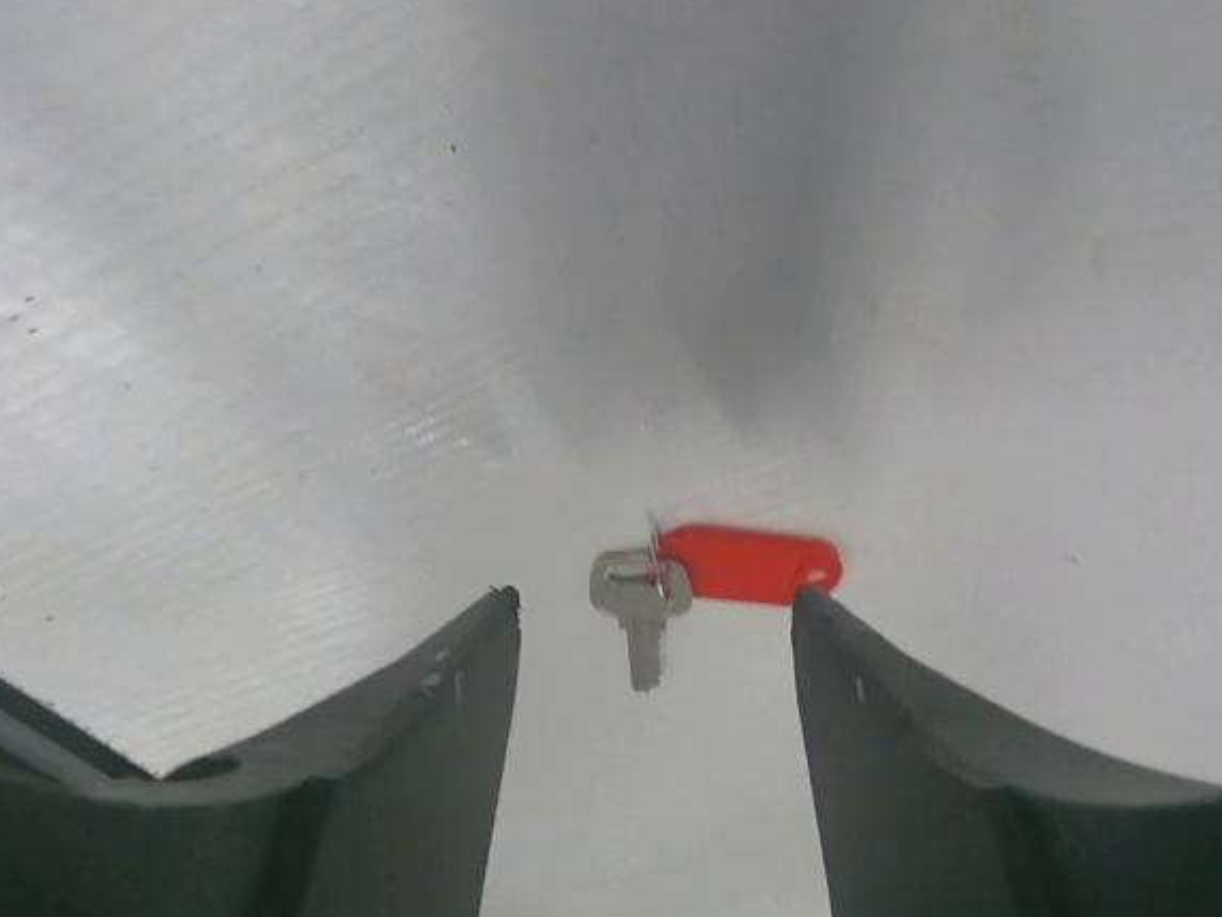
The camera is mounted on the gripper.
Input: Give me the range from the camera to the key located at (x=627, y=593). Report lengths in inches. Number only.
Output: 8.1
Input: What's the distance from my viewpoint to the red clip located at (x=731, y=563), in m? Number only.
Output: 0.198
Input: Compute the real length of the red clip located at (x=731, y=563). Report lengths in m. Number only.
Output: 0.045
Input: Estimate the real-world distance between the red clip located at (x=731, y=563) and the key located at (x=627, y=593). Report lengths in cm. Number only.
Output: 2.7
